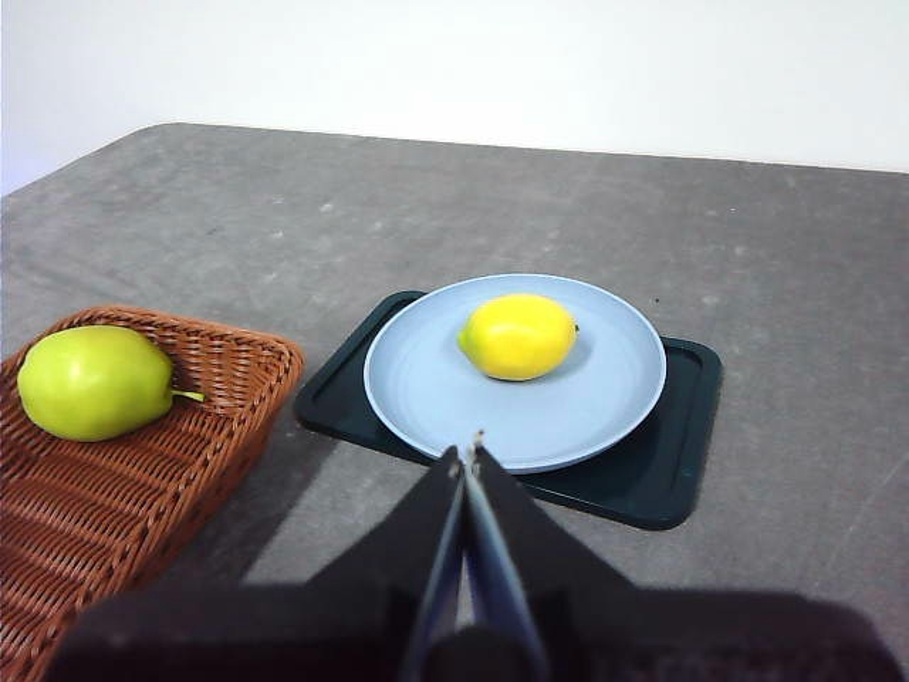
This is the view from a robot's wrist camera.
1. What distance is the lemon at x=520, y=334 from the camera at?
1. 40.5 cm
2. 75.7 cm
1. 40.5 cm
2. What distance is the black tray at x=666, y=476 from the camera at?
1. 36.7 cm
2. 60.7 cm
1. 36.7 cm
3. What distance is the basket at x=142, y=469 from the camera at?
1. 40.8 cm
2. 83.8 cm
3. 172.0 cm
1. 40.8 cm
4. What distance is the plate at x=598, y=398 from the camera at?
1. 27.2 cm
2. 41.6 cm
2. 41.6 cm
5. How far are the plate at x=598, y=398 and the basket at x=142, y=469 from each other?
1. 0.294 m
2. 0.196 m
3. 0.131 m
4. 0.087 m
1. 0.294 m
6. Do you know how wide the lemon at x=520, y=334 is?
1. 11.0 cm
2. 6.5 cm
2. 6.5 cm
